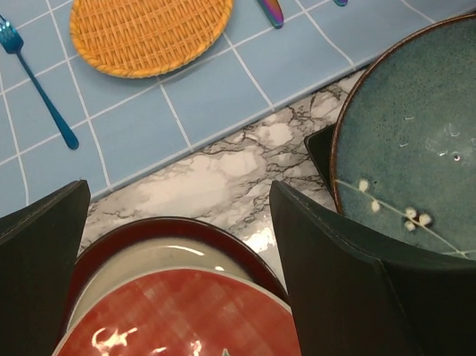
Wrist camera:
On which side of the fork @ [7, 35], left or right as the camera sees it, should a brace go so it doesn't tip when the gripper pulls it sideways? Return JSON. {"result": "right"}
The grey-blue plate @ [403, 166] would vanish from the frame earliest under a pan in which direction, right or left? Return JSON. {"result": "left"}
